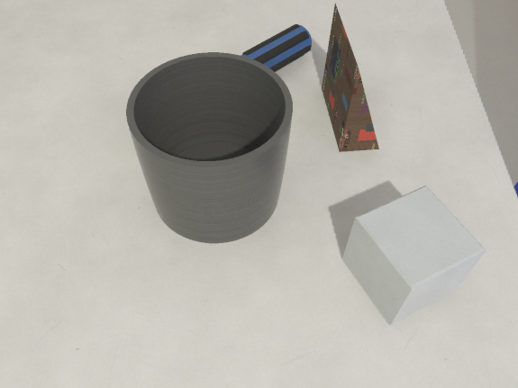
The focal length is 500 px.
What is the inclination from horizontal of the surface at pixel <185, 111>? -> 87°
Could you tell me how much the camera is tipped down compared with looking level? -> 53°
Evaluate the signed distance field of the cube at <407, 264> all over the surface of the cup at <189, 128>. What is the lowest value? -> 5cm
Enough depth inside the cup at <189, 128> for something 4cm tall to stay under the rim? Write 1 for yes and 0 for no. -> 1
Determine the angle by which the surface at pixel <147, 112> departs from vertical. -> 2°
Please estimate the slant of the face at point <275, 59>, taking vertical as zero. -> 22°
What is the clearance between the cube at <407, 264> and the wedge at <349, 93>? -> 6cm
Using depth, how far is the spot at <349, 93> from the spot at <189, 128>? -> 10cm
